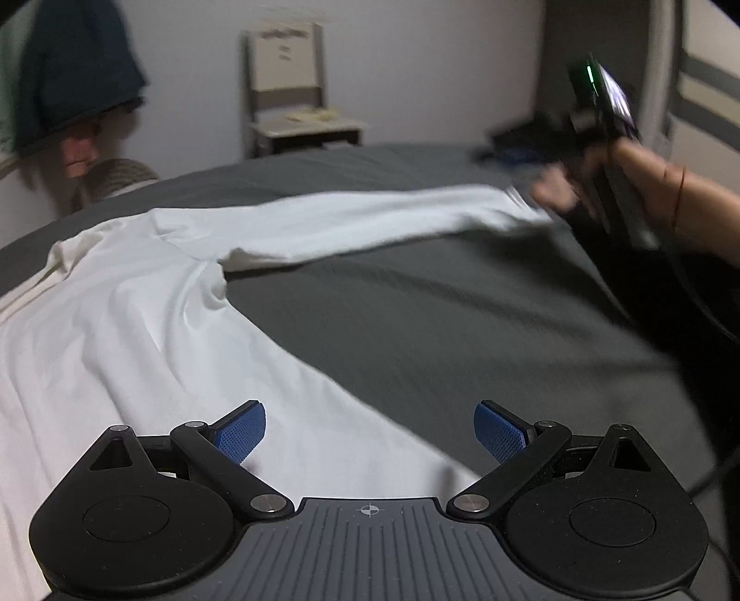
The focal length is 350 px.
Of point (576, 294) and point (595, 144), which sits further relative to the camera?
point (576, 294)

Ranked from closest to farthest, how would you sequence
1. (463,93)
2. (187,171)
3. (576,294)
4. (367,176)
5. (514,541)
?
(514,541), (576,294), (367,176), (187,171), (463,93)

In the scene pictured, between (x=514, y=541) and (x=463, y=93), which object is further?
(x=463, y=93)

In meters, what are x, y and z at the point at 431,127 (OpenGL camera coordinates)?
(0.356, 1.226, -1.926)

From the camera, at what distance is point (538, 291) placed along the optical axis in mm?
286

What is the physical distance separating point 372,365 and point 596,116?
24.6cm

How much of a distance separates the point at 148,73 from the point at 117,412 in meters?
1.649

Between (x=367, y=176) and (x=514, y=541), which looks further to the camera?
(x=367, y=176)

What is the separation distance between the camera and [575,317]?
0.261 m

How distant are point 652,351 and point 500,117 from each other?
2543mm

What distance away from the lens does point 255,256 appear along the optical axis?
0.946 ft

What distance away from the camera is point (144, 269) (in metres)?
0.283

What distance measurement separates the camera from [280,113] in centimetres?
145.1

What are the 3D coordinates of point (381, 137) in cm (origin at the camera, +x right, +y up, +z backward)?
(3.8, 106.9, -180.9)

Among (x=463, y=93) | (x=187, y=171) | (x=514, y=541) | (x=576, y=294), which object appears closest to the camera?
(x=514, y=541)

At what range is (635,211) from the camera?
214mm

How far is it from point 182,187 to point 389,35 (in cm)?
169.1

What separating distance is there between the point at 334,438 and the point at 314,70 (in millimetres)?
1806

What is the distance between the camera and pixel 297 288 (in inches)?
10.96

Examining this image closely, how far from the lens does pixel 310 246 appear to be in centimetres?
31.2

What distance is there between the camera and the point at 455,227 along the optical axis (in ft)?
1.192

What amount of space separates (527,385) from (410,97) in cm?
205.3

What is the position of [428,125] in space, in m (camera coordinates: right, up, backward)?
(0.336, 1.231, -1.908)
